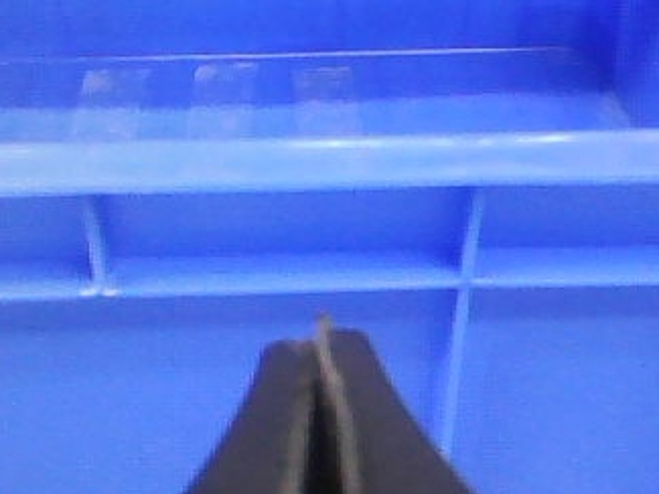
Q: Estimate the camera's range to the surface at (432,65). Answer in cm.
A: 47.8 centimetres from the camera.
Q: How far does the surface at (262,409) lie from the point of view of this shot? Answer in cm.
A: It's about 9.6 centimetres away.
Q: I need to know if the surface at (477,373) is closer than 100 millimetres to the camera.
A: No.
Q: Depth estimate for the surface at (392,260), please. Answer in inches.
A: Roughly 7.0 inches.
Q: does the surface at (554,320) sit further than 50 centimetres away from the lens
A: No.
